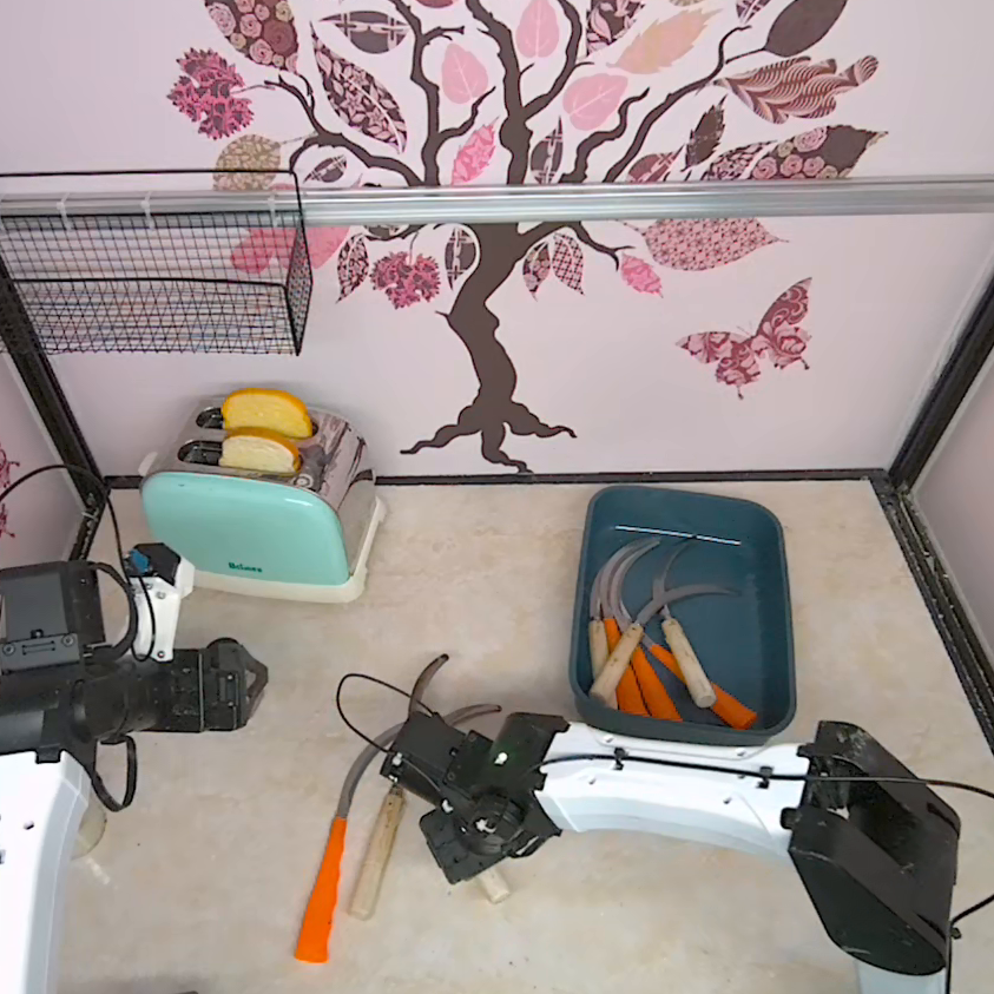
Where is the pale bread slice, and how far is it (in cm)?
(261, 449), 99.3 cm
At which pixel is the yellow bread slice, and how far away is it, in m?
(243, 407), 1.028 m
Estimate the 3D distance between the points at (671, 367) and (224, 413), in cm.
58.9
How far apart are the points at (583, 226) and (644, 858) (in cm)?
71.0
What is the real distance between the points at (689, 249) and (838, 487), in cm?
44.2
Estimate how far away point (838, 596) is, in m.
1.112
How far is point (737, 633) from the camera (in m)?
1.043
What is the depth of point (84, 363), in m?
1.144
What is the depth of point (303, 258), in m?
0.954
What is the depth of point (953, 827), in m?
0.516
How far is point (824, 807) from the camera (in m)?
0.523
